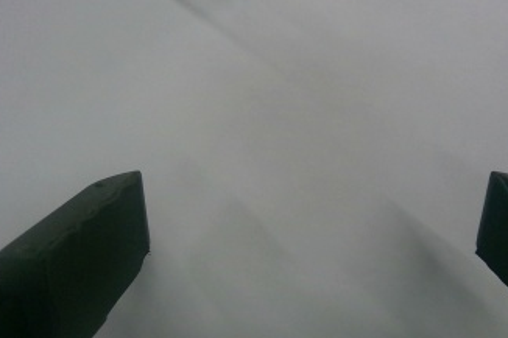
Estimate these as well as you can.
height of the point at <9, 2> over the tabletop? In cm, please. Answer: About 0.0 cm
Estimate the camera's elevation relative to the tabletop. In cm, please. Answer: About 11.3 cm
